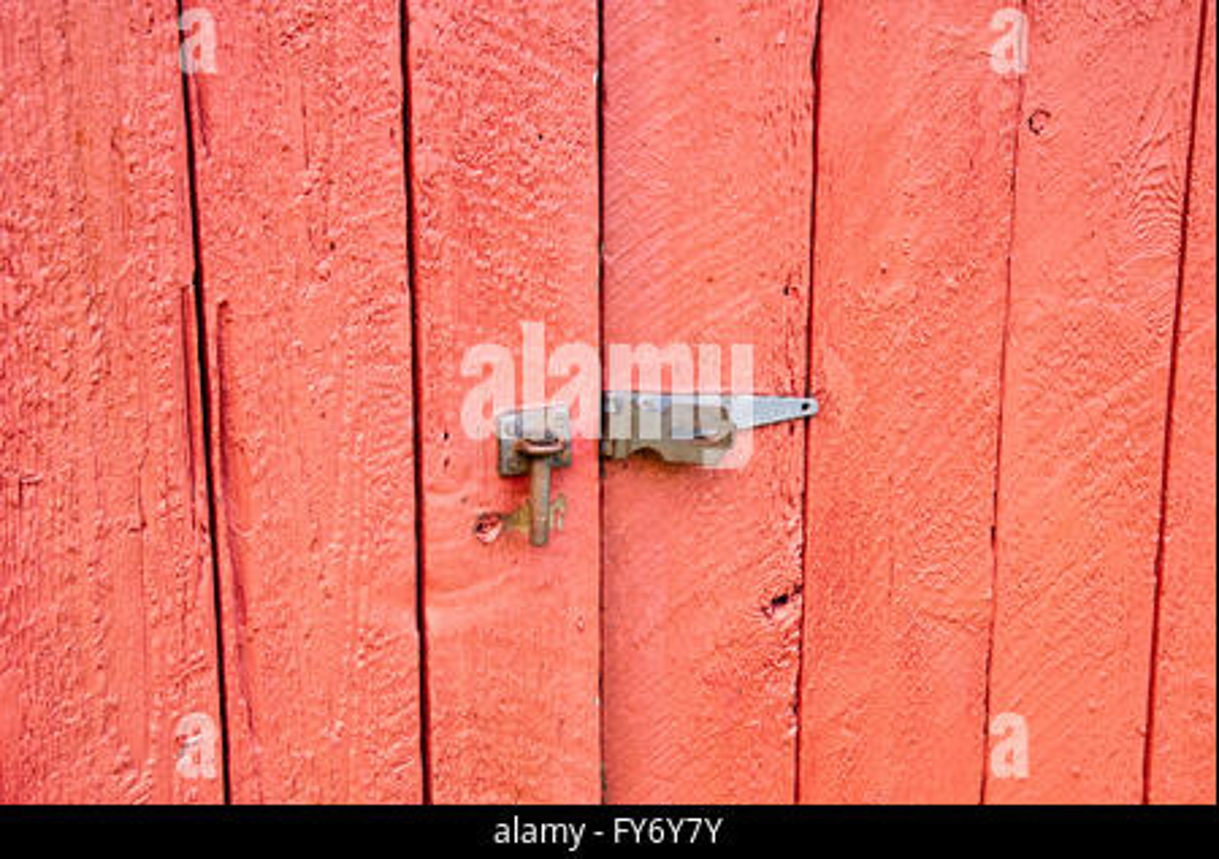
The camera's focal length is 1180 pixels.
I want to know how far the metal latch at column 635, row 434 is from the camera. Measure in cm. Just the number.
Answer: 79.4
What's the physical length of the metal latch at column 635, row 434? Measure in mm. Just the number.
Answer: 215
